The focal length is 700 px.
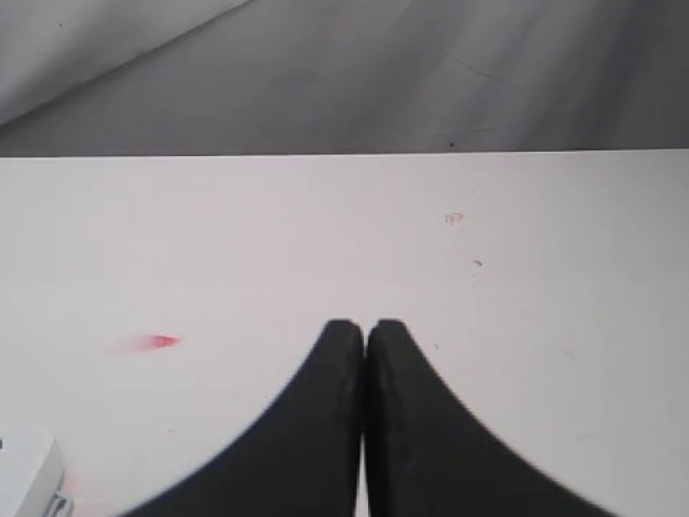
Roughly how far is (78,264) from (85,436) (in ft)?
0.579

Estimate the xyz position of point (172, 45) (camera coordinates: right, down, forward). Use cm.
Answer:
(-22.2, -27.6, 90.1)

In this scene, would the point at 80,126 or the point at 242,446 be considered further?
the point at 80,126

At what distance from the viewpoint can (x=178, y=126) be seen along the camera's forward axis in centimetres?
97.0

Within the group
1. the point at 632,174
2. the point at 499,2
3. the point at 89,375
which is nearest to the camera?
the point at 89,375

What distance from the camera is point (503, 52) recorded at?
2.948 feet

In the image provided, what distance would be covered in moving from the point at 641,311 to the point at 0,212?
1.647 feet

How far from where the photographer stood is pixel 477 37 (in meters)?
0.888

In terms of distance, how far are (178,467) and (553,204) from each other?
0.360 metres

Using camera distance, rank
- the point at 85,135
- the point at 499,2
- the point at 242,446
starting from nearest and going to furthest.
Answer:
the point at 242,446 < the point at 499,2 < the point at 85,135

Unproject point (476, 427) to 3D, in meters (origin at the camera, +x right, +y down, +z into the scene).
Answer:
(0.015, 0.020, 0.084)

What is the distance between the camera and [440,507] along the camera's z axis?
64mm

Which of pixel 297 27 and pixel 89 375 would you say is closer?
pixel 89 375

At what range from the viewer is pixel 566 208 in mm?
566

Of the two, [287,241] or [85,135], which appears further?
[85,135]

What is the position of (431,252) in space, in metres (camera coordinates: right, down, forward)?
(0.065, -0.004, 0.520)

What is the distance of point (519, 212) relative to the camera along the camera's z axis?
0.562 metres

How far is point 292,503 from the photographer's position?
65 millimetres

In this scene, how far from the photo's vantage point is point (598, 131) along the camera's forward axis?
959 mm

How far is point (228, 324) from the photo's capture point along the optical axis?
46.0cm

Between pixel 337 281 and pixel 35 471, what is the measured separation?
0.226 m

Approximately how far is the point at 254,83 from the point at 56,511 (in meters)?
0.687

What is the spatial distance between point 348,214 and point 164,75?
47.4 cm
